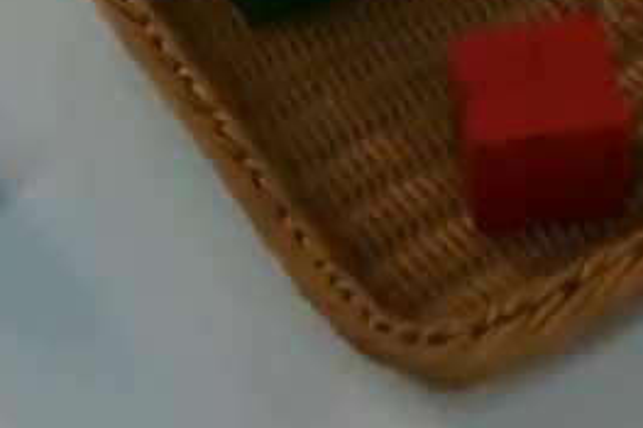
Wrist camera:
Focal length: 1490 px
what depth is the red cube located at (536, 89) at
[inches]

I'd say 18.5 inches.

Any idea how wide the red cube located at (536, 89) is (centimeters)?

roughly 5.2 centimeters

